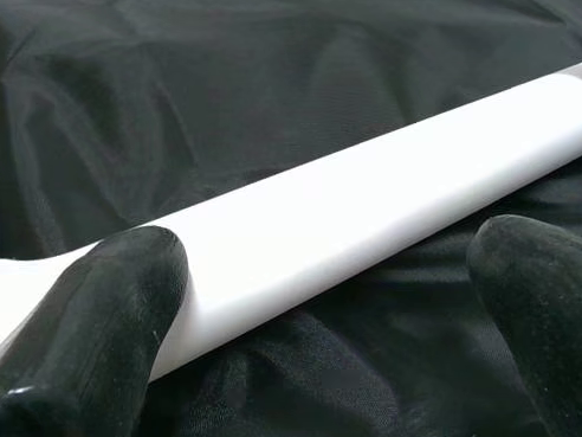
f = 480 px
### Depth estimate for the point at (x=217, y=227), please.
0.117 m

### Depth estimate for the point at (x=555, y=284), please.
0.074 m

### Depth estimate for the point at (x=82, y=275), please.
0.071 m

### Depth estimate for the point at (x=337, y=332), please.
0.136 m

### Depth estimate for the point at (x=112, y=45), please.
0.228 m

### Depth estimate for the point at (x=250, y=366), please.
0.129 m

